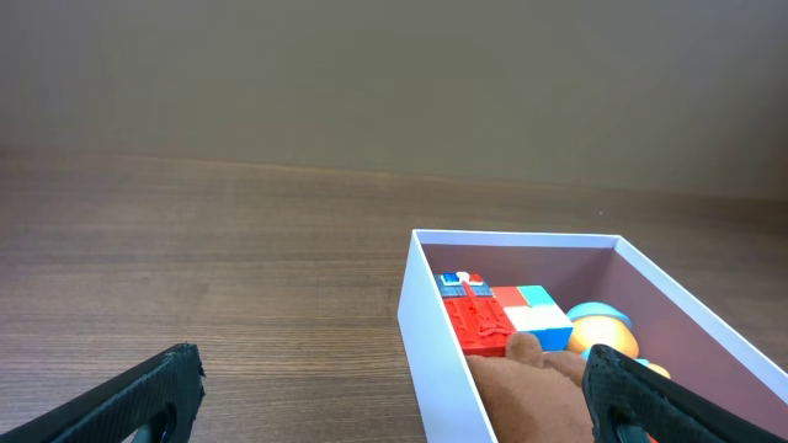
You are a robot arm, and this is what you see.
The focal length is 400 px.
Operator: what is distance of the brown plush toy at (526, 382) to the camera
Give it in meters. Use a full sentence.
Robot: The brown plush toy at (526, 382) is at a depth of 0.211m.
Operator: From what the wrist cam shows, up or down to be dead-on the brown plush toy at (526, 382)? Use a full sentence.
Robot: To point right at the brown plush toy at (526, 382), the image-frame shift for the gripper is down.
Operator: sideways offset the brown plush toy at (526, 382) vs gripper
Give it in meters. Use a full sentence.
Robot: The lateral offset of the brown plush toy at (526, 382) from the gripper fingertips is 0.071m to the right.
